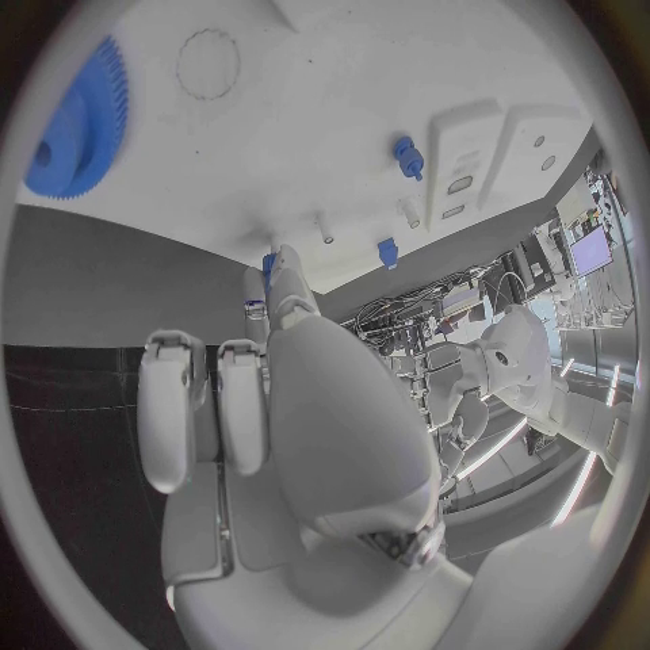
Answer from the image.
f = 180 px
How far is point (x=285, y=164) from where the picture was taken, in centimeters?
approx. 8.1 centimeters
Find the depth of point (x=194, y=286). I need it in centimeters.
approx. 15.7 centimeters
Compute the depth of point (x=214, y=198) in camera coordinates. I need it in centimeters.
approx. 8.3 centimeters
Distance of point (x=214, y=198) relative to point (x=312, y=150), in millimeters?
approx. 57 millimeters
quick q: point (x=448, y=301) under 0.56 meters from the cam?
no
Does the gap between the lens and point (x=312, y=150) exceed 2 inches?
yes
